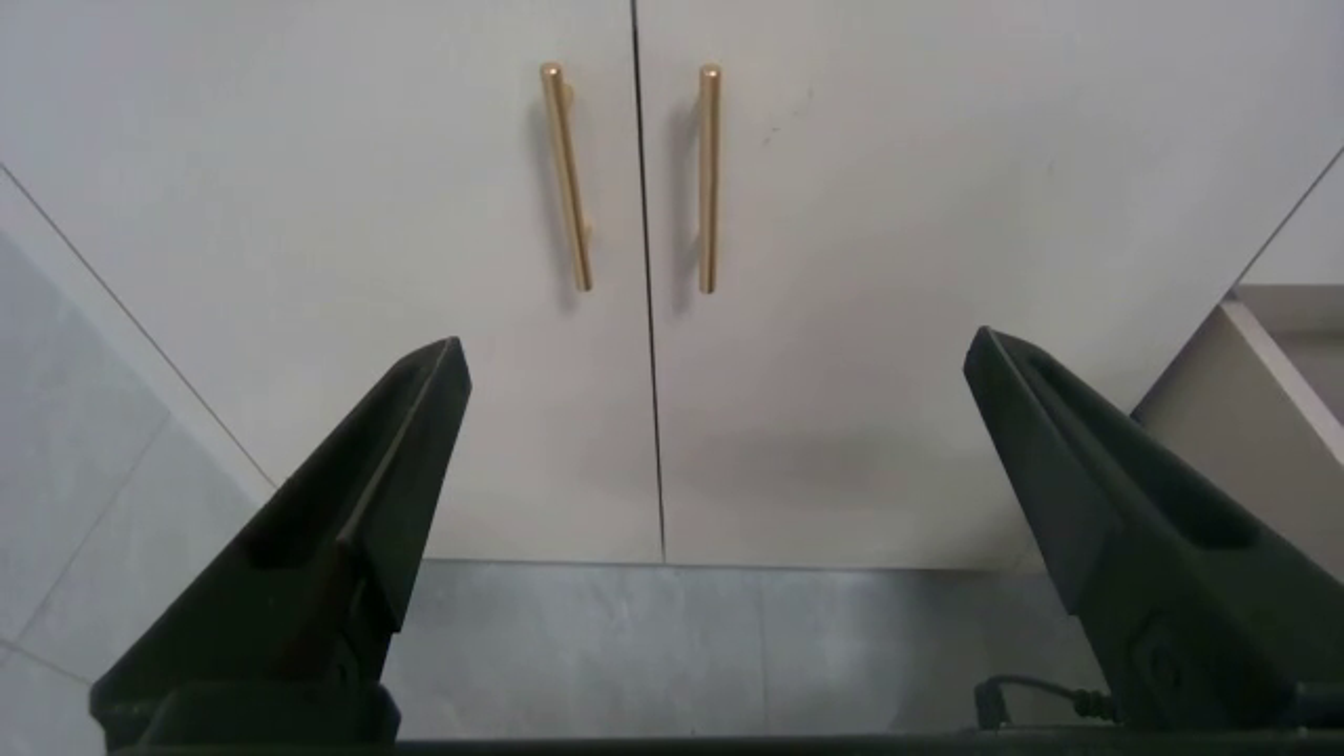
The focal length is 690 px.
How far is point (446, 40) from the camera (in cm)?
32.6
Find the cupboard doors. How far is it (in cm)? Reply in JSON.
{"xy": [628, 274], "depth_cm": 43.7}
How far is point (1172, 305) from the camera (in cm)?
46.0
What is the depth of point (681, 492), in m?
0.648
